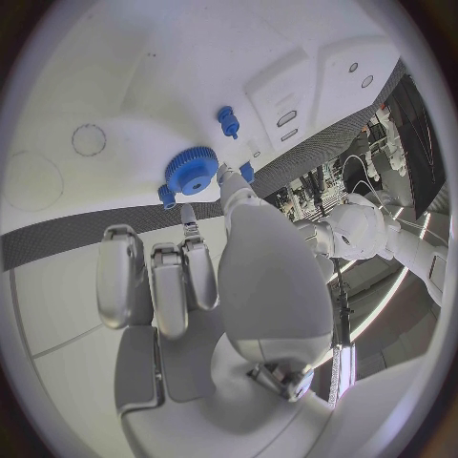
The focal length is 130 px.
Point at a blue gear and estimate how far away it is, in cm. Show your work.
Position in the image: (190, 172)
Opposite edges: (167, 183), (216, 158)
Size in the image = √((216 - 167)² + (183 - 158)²) = 55 px
Actual size ≈ 5.7 cm
Distance from the camera = focal length · actual size / size in the image = 130 · 5.7 / 55 = 13.5 cm
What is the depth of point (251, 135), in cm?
13.4
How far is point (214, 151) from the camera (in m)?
0.135
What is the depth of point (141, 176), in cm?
11.0
